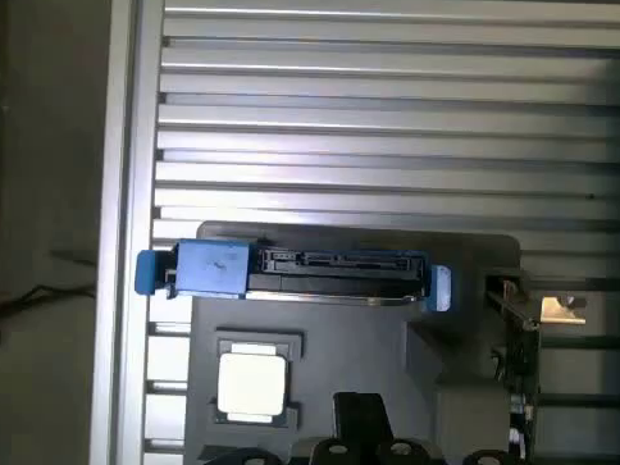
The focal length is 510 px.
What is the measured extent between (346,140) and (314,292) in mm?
186

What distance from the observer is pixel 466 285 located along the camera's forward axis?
0.329m

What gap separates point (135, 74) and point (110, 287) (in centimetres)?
15.0

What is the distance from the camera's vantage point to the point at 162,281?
18.9 centimetres

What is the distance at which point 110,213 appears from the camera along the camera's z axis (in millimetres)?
351

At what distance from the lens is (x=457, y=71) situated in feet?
1.136

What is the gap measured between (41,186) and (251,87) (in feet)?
3.429

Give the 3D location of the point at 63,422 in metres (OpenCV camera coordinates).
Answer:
(-0.582, 0.447, 1.205)

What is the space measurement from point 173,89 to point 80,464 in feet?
3.801

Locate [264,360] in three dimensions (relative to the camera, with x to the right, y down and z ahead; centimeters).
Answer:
(-2.9, 8.1, 32.5)

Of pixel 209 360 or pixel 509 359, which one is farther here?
pixel 209 360

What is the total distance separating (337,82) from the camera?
349 millimetres

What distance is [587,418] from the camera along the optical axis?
1.113 ft

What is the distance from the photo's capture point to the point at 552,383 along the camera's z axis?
34.2 centimetres

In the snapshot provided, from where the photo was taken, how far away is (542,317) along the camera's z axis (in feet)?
0.712

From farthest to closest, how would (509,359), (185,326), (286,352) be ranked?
(185,326)
(286,352)
(509,359)

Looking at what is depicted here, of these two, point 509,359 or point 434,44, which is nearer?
point 509,359
